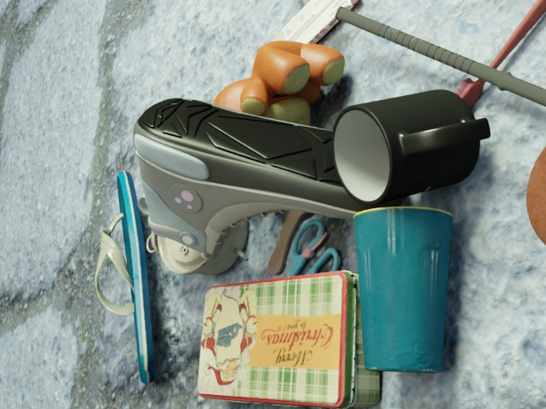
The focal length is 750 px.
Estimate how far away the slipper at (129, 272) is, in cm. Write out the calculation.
Edges: (124, 170), (143, 382)
Physical size parallel to the image plane ≈ 26.3 cm
Apparent size = √((143 - 124)² + (382 - 170)²) = 213 px
Distance = focal length × physical size / apparent size = 750 × 26.3 / 213 = 92.6 cm
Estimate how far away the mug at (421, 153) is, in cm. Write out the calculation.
Edges: (335, 162), (488, 124)
Physical size parallel to the image plane ≈ 12.1 cm
Apparent size = √((488 - 335)² + (162 - 124)²) = 158 px
Distance = focal length × physical size / apparent size = 750 × 12.1 / 158 = 57.4 cm
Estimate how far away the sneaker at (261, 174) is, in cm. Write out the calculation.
Edges: (144, 204), (369, 206)
Physical size parallel to the image plane ≈ 21.2 cm
Apparent size = √((369 - 144)² + (206 - 204)²) = 225 px
Distance = focal length × physical size / apparent size = 750 × 21.2 / 225 = 70.7 cm
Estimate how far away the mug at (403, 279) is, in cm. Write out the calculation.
Edges: (403, 206), (403, 372)
Physical size parallel to the image plane ≈ 12.9 cm
Apparent size = 372 - 206 = 166 px
Distance = focal length × physical size / apparent size = 750 × 12.9 / 166 = 58.3 cm
